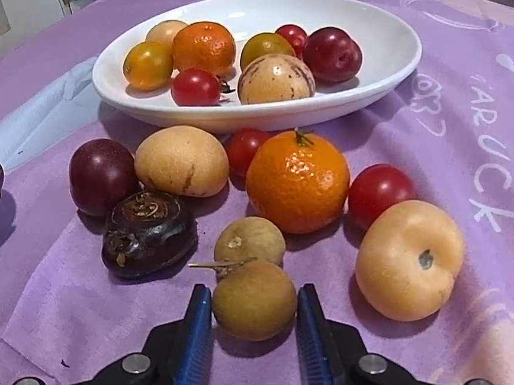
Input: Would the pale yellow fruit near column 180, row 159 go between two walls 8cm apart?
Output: Yes
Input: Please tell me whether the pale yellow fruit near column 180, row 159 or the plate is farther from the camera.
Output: The plate
